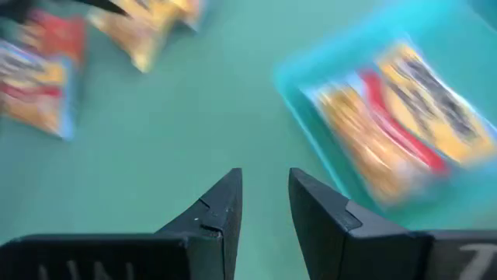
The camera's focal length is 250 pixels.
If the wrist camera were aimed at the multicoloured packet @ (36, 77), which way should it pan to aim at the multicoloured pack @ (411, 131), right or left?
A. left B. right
B
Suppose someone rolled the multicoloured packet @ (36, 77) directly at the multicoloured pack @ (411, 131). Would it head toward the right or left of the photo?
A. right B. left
A
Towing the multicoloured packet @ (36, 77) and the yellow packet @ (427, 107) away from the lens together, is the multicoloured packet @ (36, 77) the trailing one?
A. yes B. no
B
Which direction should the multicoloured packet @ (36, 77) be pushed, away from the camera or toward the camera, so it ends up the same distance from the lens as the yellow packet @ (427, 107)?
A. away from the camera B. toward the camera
B
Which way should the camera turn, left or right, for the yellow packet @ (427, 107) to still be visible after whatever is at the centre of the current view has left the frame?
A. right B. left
A
